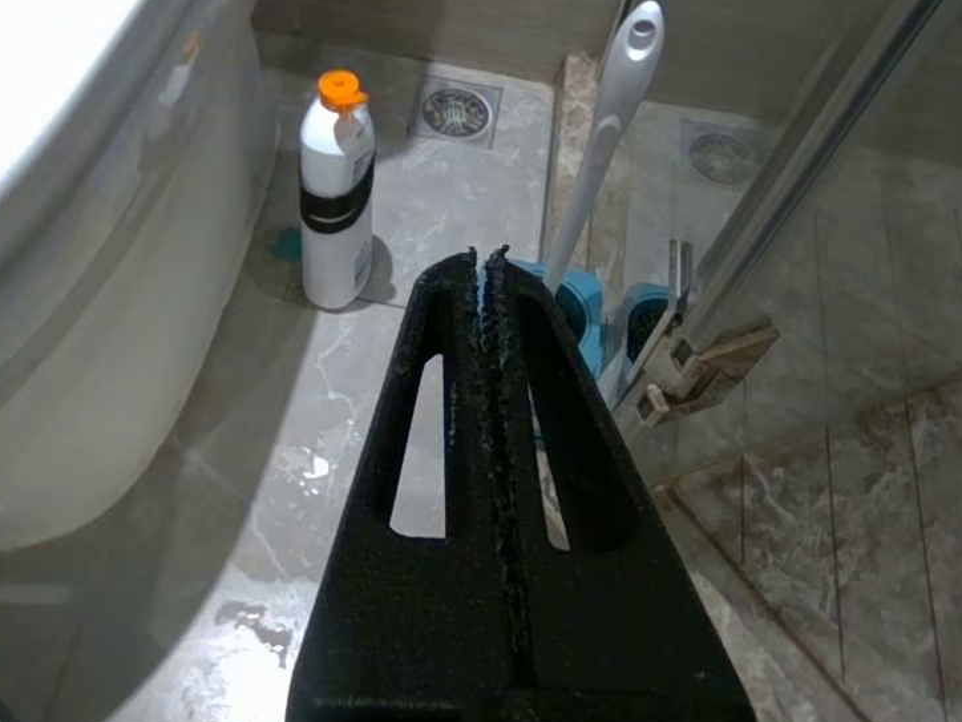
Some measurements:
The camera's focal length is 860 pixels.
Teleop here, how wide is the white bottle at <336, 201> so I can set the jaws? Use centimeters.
5.6

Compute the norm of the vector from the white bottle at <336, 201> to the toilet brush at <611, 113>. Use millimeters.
259

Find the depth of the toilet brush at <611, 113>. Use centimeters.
44.7

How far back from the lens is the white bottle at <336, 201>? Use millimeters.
652

